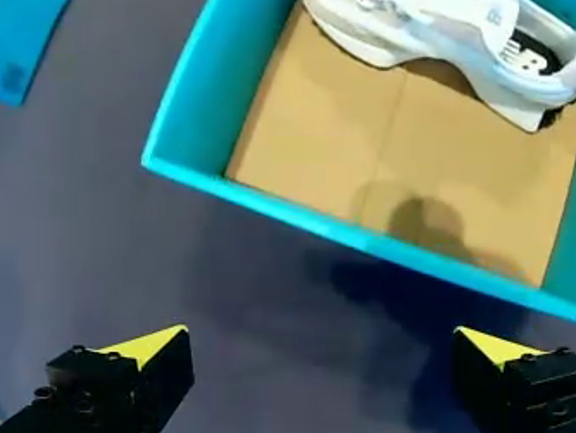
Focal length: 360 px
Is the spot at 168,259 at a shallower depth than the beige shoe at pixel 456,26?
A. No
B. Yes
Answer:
A
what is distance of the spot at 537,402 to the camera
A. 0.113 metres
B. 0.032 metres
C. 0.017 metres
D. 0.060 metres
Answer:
D
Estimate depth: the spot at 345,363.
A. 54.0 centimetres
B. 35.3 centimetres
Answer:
B
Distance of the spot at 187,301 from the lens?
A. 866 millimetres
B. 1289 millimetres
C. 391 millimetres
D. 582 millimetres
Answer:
C
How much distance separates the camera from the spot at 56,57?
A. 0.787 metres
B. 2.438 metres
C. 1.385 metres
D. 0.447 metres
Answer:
D
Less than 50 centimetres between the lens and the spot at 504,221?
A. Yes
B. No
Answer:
A
